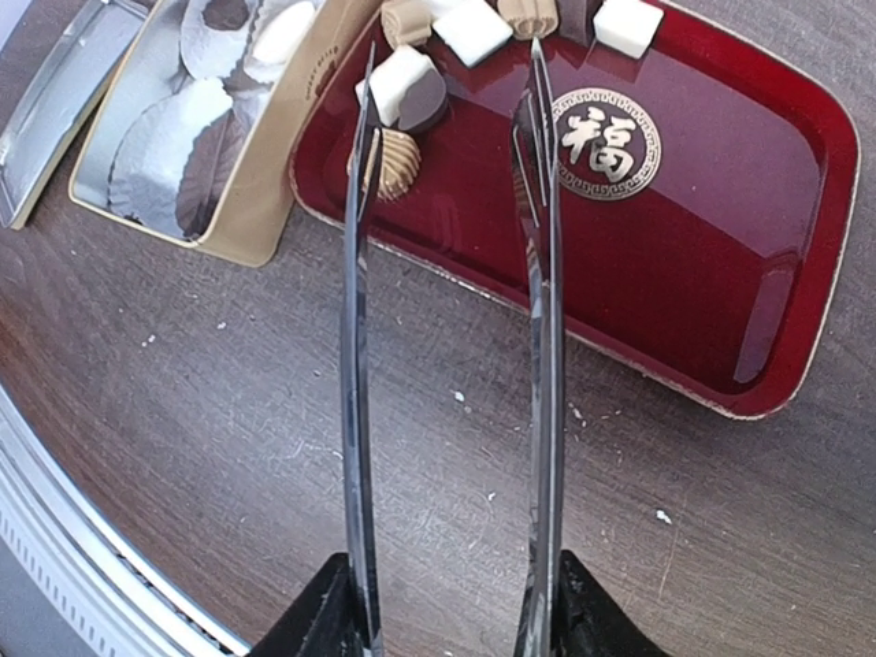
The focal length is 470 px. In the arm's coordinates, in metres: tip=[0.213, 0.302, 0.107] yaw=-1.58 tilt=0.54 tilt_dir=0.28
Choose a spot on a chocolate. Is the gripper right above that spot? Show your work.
Chocolate: pixel (424, 101)
Spot straight below the gripper: (490, 477)
Offset right in the image: about -0.020 m
Offset up in the image: about 0.161 m
Image right, in the arm's axes = (cos(yaw), sin(yaw)) = (cos(-1.58), sin(-1.58)) = (-0.009, -1.000)
Image up, in the arm's axes = (-sin(yaw), cos(yaw)) = (1.000, -0.009)
Move = offset right * image right + offset up * image up = -0.020 * (-0.009, -1.000) + 0.161 * (1.000, -0.009) = (0.161, 0.019) m
New position = tip + move = (0.213, 0.302) + (0.161, 0.019) = (0.374, 0.321) m
Distance to move = sqrt(0.161^2 + 0.019^2) = 0.162 m
Lined up (within 0.02 m)? 0.162 >= 0.02, so no
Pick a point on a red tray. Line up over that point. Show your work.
Red tray: pixel (701, 273)
Spot straight below the gripper: (490, 477)
Offset right in the image: about 0.094 m
Offset up in the image: about 0.082 m
Image right, in the arm's axes = (cos(yaw), sin(yaw)) = (cos(-1.58), sin(-1.58)) = (-0.009, -1.000)
Image up, in the arm's axes = (-sin(yaw), cos(yaw)) = (1.000, -0.009)
Move = offset right * image right + offset up * image up = 0.094 * (-0.009, -1.000) + 0.082 * (1.000, -0.009) = (0.081, -0.095) m
New position = tip + move = (0.213, 0.302) + (0.081, -0.095) = (0.294, 0.207) m
Distance to move = sqrt(0.081^2 + (-0.095)^2) = 0.125 m
Lined up already (within 0.02 m)? 0.125 >= 0.02, so no
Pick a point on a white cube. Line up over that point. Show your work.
White cube: pixel (624, 23)
Spot straight below the gripper: (490, 477)
Offset right in the image: about 0.072 m
Offset up in the image: about 0.195 m
Image right, in the arm's axes = (cos(yaw), sin(yaw)) = (cos(-1.58), sin(-1.58)) = (-0.009, -1.000)
Image up, in the arm's axes = (-sin(yaw), cos(yaw)) = (1.000, -0.009)
Move = offset right * image right + offset up * image up = 0.072 * (-0.009, -1.000) + 0.195 * (1.000, -0.009) = (0.194, -0.074) m
New position = tip + move = (0.213, 0.302) + (0.194, -0.074) = (0.407, 0.228) m
Distance to move = sqrt(0.194^2 + (-0.074)^2) = 0.208 m
Lined up already (within 0.02 m)? 0.208 >= 0.02, so no
